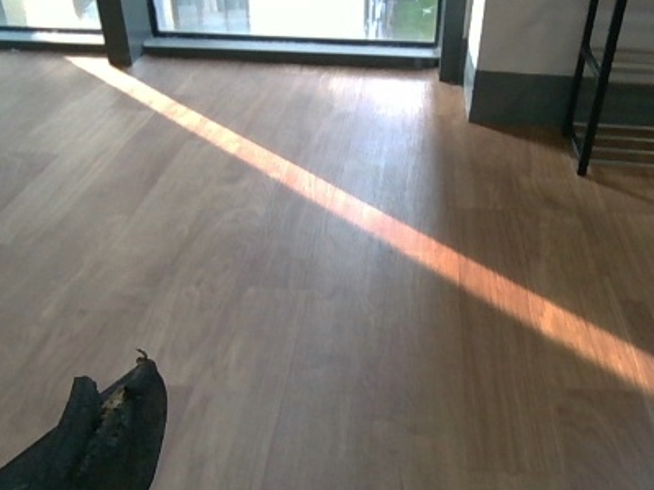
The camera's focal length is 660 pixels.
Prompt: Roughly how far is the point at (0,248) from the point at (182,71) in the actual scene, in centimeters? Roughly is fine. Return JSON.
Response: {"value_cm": 81}

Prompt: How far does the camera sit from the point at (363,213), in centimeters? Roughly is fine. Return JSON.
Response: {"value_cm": 107}

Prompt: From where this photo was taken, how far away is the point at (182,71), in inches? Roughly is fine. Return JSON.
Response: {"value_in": 66}

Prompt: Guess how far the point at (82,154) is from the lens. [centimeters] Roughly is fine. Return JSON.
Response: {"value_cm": 128}

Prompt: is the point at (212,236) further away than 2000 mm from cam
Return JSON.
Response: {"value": false}

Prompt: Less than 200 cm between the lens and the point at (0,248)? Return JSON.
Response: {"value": true}

